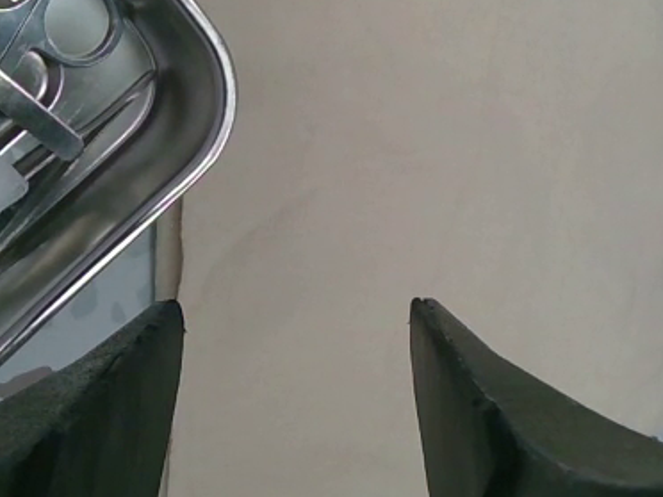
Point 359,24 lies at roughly 0.26 m from the camera.
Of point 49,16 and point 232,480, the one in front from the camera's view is point 49,16.
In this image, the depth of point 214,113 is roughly 0.20 m.
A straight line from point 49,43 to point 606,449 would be 0.19 m long.
